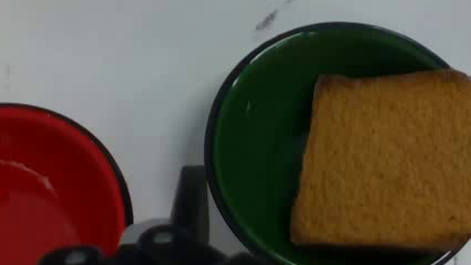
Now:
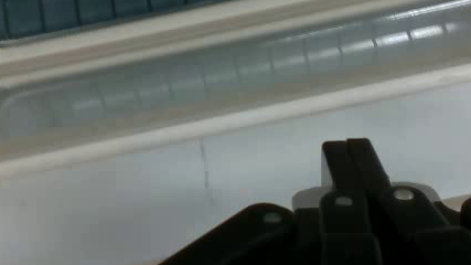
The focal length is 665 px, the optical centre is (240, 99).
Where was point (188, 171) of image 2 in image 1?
out of view
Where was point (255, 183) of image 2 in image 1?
out of view
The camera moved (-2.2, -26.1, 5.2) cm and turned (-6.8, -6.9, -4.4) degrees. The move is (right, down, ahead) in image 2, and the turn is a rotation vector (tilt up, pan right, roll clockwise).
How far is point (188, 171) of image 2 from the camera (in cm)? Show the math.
In image 1: out of view, so can't triangulate
Depth by eye ≈ 40.8 cm
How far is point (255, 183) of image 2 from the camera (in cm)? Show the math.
In image 1: out of view, so can't triangulate
Depth by eye ≈ 40.1 cm
